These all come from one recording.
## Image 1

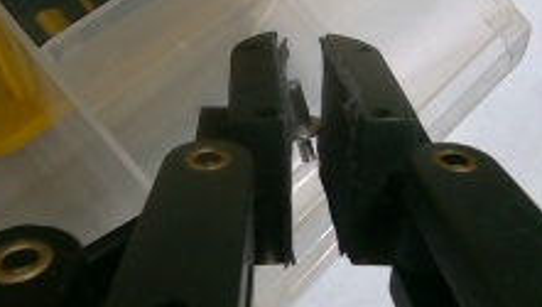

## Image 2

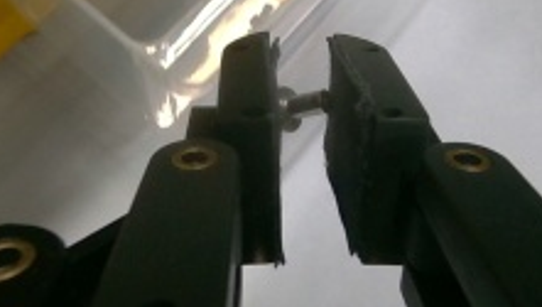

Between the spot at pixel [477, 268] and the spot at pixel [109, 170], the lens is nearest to the spot at pixel [477, 268].
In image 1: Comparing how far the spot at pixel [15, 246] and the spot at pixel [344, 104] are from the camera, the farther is the spot at pixel [344, 104].
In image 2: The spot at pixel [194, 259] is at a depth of 0.064 m.
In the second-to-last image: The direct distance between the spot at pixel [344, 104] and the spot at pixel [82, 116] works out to 0.057 m.
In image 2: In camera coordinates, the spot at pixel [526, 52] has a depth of 0.242 m.
